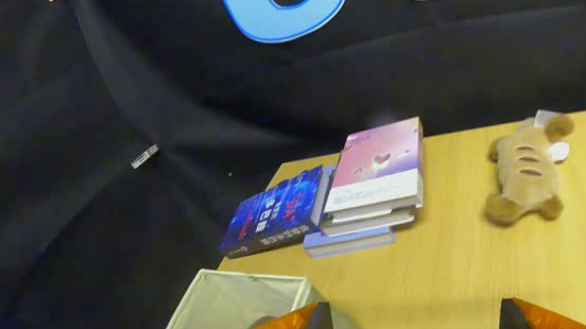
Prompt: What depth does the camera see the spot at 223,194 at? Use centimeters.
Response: 122.7 centimeters

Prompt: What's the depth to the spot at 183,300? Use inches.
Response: 17.0 inches

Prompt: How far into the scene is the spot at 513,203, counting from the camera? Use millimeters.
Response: 416 millimeters

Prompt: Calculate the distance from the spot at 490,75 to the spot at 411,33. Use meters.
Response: 0.209 meters

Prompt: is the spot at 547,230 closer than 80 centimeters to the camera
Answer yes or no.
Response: yes

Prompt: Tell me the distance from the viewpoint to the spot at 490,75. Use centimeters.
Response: 65.2 centimeters

